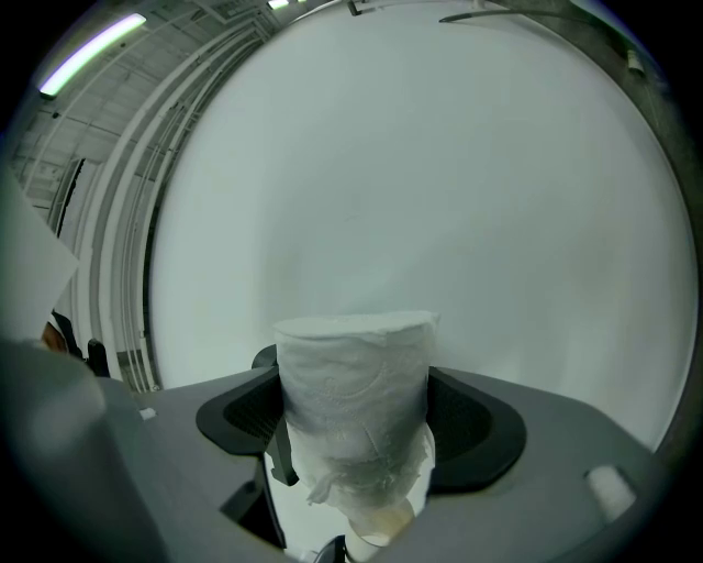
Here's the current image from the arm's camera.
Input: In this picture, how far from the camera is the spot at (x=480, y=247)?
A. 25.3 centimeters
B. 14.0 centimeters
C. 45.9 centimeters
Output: B. 14.0 centimeters
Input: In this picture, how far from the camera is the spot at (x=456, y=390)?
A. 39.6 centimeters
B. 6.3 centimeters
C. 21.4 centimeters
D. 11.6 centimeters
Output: B. 6.3 centimeters
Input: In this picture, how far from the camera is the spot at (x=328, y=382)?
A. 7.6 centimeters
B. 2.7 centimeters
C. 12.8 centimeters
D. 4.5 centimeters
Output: A. 7.6 centimeters
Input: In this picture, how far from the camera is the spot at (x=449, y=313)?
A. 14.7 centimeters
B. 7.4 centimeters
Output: A. 14.7 centimeters
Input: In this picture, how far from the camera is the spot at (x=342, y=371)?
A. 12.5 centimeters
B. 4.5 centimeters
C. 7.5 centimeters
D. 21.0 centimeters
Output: C. 7.5 centimeters
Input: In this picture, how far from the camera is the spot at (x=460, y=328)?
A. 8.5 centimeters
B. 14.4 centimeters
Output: B. 14.4 centimeters
